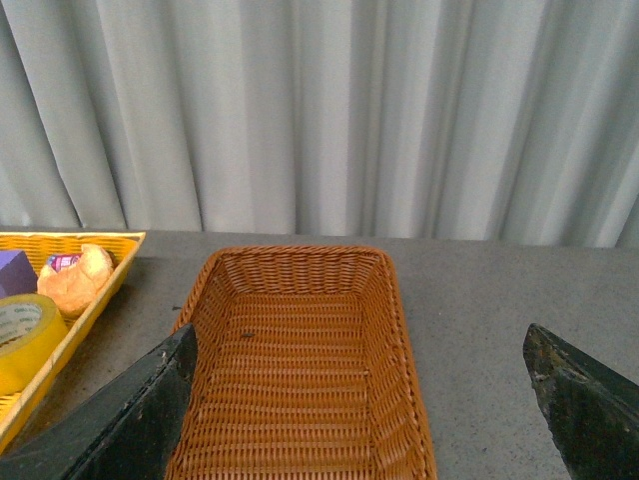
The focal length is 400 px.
how far from the brown basket at 305,392 are the gripper tips right now
0.334m.
